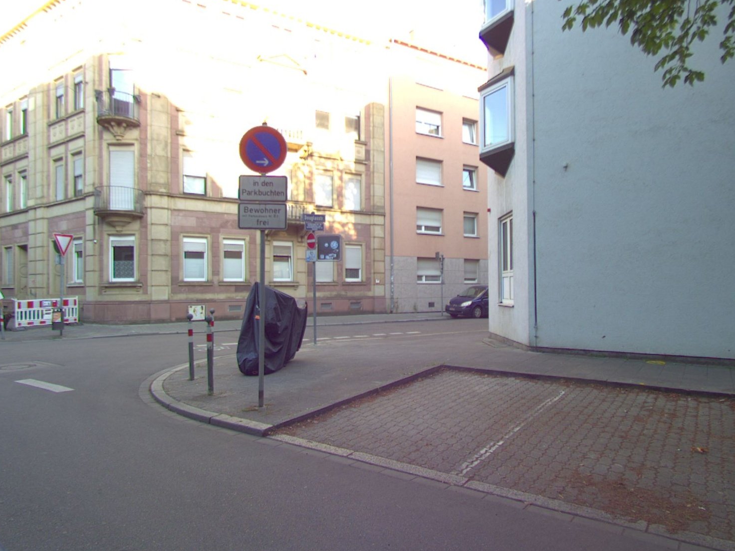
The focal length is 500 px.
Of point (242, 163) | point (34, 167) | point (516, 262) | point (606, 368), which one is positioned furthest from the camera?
point (34, 167)

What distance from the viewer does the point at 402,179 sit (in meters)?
26.9

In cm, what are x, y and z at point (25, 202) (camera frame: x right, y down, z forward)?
(-1691, -350, 2454)

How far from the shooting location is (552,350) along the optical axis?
9.78m

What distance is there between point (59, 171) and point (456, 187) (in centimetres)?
2013

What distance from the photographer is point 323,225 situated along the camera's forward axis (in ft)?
41.5

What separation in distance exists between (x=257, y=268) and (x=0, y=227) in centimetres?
1435

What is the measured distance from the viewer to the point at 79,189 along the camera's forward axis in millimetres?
21399

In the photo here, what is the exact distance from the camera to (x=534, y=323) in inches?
393

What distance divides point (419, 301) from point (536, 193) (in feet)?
57.5

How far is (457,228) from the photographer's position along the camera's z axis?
28920mm

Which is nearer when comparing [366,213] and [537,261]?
[537,261]

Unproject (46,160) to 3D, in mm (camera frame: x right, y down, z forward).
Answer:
(-14538, -5088, 22515)

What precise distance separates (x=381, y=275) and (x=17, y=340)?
15755 mm

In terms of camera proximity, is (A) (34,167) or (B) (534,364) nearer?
(B) (534,364)

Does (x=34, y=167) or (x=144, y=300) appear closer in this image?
(x=144, y=300)

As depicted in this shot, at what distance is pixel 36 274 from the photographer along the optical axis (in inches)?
890

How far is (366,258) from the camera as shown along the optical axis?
2562 cm

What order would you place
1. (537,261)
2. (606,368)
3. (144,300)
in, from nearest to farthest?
(606,368)
(537,261)
(144,300)

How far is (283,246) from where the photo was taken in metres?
23.1

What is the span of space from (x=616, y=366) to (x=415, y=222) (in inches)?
770

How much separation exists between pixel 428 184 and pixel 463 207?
270 cm

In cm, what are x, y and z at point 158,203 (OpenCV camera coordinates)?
(-840, -282, 2004)
